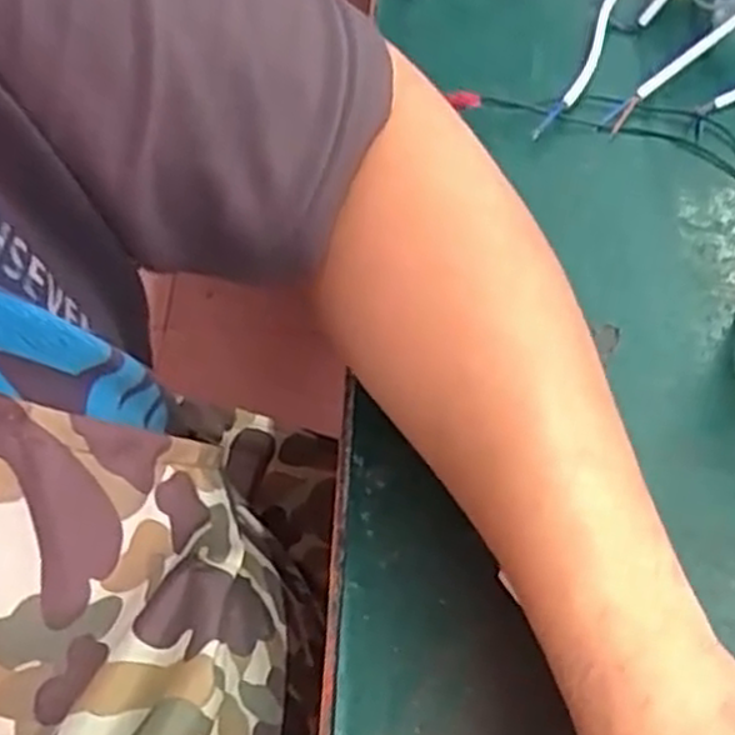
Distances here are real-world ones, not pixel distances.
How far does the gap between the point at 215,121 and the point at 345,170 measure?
4.8 cm

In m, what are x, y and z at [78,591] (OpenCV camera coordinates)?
(-0.079, 0.065, 0.247)

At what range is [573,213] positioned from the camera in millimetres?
446

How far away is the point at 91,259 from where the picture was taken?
0.285m

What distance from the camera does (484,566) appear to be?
330 mm

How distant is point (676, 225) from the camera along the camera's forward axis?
0.436 metres

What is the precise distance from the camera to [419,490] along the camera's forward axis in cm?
35.4

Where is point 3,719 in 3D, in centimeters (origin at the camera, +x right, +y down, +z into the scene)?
(-9.7, 9.6, 23.2)

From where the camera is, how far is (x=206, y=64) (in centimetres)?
26.7

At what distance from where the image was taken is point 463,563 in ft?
1.091

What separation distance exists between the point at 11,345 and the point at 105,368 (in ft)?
0.112

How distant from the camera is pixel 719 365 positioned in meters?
0.381

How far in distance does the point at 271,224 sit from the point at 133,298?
5.3 cm

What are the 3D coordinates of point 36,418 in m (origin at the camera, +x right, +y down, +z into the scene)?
(-0.086, 0.017, 0.250)

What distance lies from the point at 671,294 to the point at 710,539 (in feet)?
0.425

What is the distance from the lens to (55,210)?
261 millimetres

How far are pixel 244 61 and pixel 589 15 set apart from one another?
0.328 metres
